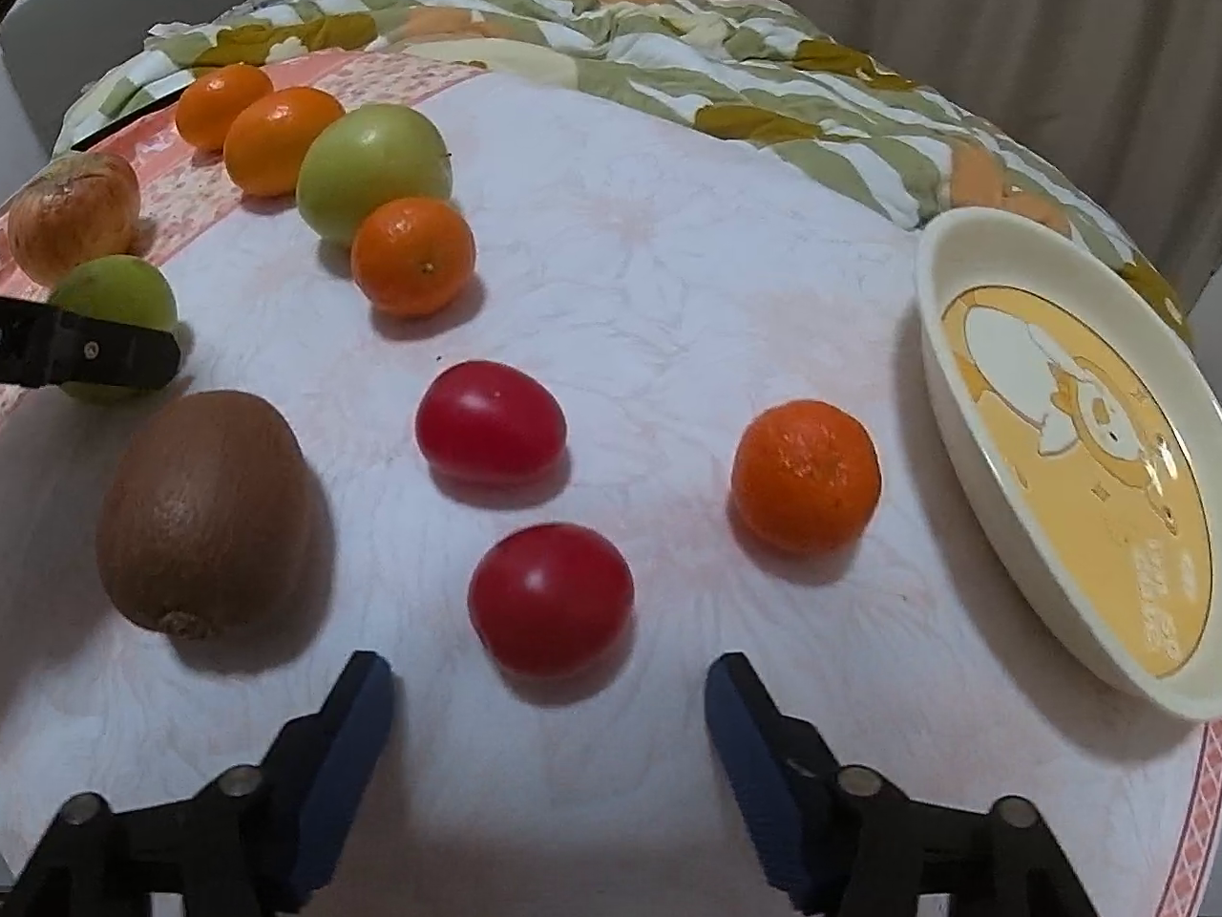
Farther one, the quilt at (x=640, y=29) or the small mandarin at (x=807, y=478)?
The quilt.
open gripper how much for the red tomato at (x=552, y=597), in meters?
0.03 m.
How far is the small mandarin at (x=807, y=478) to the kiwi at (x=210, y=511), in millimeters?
113 mm.
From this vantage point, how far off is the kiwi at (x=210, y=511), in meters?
0.10 m.
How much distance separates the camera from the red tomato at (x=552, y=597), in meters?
0.10 m.
